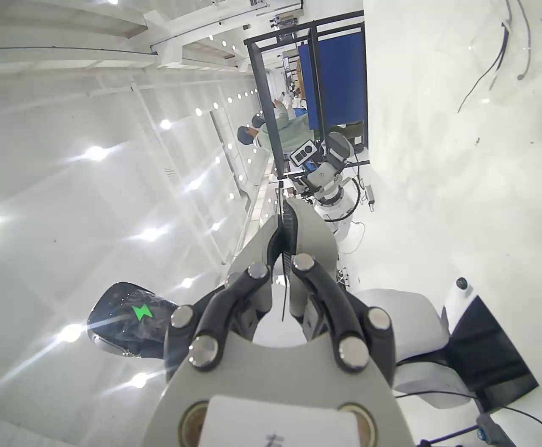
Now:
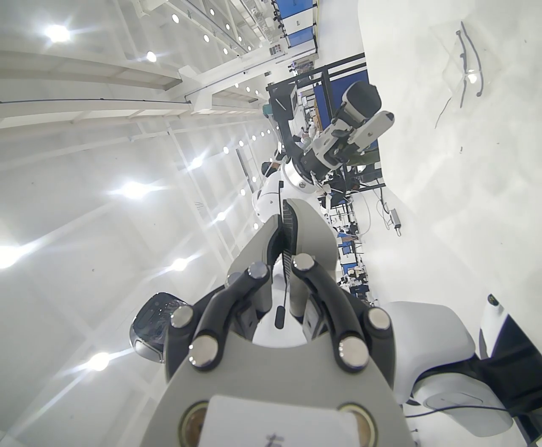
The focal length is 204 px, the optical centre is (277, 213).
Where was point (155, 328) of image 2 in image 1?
[115, 323]
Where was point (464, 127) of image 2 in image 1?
[490, 115]
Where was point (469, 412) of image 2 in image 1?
[437, 397]
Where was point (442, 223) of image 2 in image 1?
[436, 218]
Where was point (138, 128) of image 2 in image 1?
[97, 81]
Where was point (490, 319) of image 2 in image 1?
[455, 300]
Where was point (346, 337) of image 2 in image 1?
on the gripper
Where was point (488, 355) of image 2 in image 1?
[450, 332]
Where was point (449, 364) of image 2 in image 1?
[424, 354]
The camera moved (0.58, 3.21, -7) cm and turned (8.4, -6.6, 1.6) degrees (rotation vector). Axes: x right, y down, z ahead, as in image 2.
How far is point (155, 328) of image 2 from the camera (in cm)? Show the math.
In image 1: (115, 323)
Lens distortion: too large to triangulate
Depth by eye: about 53.9 cm
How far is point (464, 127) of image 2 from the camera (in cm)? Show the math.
In image 1: (490, 115)
Lens distortion: too large to triangulate
Depth by eye: about 28.1 cm
